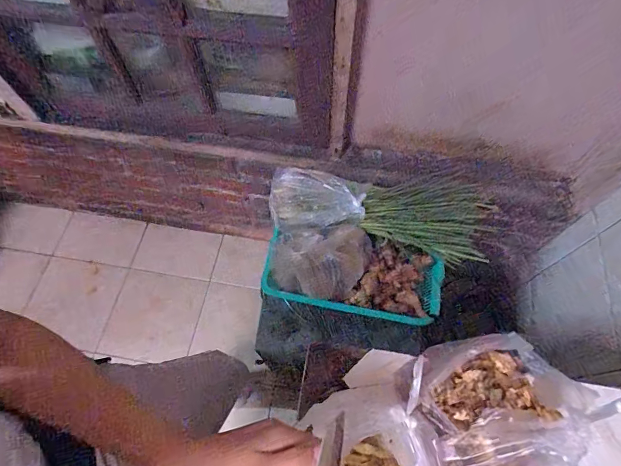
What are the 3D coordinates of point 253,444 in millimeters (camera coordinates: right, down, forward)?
(-42, 155, 279)

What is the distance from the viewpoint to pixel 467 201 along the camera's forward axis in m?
0.893

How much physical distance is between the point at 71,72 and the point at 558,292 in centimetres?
130.5

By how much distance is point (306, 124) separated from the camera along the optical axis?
938 mm

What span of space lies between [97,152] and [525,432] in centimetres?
118.2

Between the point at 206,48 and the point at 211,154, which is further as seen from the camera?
the point at 211,154

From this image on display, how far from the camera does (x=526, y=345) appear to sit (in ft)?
1.307

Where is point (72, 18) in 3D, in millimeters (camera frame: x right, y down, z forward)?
(-464, -419, 744)

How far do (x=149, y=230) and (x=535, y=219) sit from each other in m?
1.289

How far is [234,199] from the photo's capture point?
47.71 inches

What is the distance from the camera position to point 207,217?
134.5 centimetres

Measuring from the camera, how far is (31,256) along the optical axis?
4.569 ft

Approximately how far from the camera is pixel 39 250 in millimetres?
1403

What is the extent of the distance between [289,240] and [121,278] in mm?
829

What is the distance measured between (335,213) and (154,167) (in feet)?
1.908

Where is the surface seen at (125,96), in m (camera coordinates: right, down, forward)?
(-0.447, -0.330, 0.919)

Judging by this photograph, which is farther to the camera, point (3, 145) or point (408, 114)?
point (3, 145)

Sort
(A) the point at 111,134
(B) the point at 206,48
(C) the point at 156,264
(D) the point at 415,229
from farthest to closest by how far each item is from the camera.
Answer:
(C) the point at 156,264 > (A) the point at 111,134 > (D) the point at 415,229 > (B) the point at 206,48

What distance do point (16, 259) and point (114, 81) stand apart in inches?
35.59

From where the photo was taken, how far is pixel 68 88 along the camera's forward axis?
905 mm

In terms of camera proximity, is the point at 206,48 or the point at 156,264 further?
the point at 156,264

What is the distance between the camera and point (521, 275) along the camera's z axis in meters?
1.135

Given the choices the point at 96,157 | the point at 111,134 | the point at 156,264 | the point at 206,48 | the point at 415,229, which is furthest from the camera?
the point at 156,264
